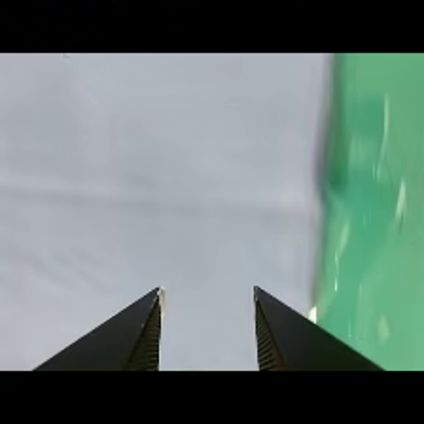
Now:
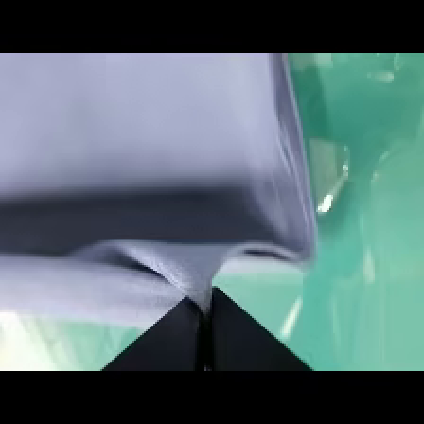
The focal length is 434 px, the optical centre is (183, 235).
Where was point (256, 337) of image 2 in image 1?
on the gripper
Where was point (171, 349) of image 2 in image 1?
on the gripper
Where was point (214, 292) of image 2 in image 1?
on the gripper
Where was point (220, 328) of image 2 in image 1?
on the gripper
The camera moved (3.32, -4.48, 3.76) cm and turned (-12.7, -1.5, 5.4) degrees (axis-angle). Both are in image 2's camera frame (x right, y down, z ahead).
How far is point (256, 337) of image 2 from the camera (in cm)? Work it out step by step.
In image 1: it moves with the camera, so can't triangulate
Depth by eye ≈ 12.0 cm
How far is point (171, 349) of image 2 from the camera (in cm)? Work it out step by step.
In image 1: it moves with the camera, so can't triangulate
Depth by eye ≈ 11.4 cm
